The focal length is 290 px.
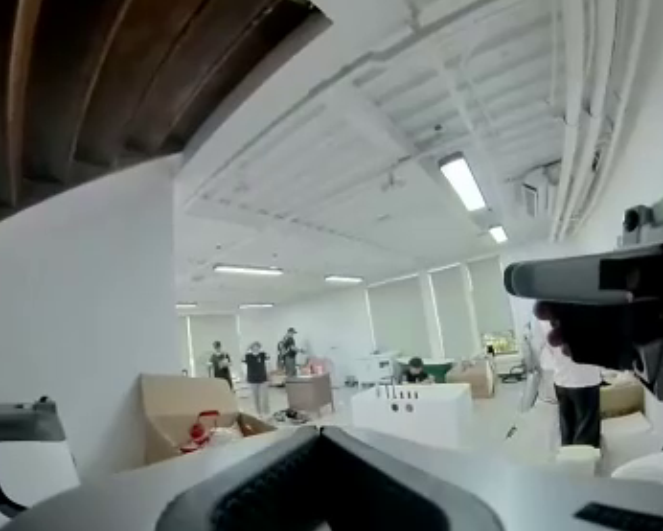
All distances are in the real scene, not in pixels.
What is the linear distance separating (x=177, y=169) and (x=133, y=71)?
92.9 centimetres

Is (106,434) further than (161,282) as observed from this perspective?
No

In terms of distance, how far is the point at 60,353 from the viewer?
96.3 centimetres

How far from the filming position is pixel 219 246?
11.772ft

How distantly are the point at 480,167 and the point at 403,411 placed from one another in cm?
293.3

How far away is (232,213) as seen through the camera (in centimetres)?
273.0

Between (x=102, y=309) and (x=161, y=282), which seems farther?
(x=161, y=282)

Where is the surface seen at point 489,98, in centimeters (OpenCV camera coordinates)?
(109.8, -117.3, 175.9)

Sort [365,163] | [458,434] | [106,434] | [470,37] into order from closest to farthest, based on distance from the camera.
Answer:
[106,434]
[470,37]
[365,163]
[458,434]

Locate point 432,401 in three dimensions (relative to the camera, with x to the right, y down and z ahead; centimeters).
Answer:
(120.8, 160.0, 312.5)

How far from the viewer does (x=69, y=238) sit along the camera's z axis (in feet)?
3.60

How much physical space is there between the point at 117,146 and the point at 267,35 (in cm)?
86.3

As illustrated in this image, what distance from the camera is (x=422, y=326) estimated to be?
494.6cm

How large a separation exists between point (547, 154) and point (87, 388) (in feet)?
13.16

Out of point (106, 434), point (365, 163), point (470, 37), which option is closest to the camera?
point (106, 434)

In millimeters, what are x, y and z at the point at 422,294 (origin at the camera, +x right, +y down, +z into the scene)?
(1625, 501, 5027)

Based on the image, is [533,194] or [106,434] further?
[533,194]

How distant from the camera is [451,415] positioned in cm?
295.0

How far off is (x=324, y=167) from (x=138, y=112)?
161.0 cm

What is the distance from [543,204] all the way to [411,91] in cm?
274.7

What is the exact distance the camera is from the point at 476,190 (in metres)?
2.37

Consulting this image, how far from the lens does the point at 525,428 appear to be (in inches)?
107.07

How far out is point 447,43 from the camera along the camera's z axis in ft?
4.31
